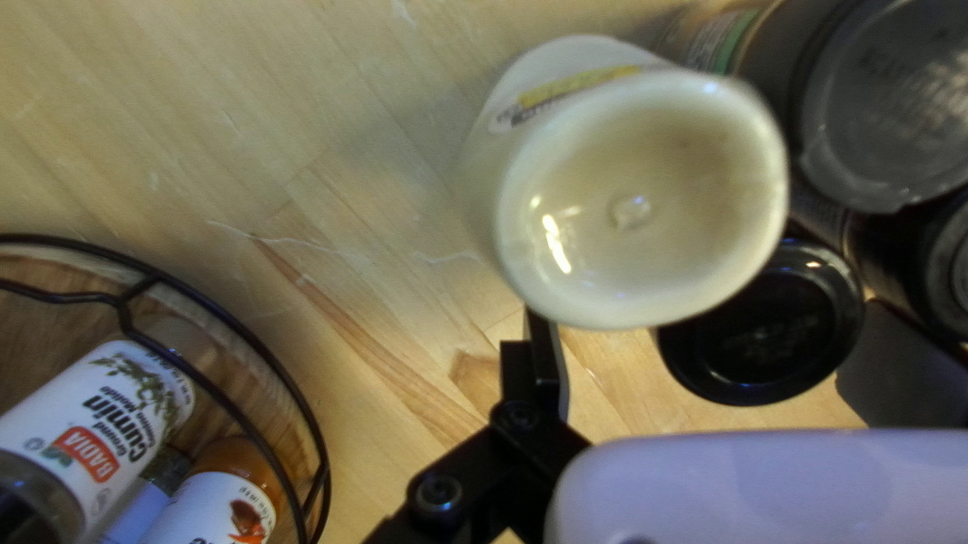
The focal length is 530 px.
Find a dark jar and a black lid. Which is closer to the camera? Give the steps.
Dark jar: at (897, 111), depth ~ 9.2 cm
Black lid: at (762, 328), depth ~ 11.8 cm
Compare the depths: 9.2 < 11.8
Closer to the camera: dark jar
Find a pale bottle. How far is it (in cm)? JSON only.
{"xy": [641, 201], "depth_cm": 8.0}
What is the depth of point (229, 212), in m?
0.23
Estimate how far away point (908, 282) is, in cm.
11.4
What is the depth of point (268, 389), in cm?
24.2
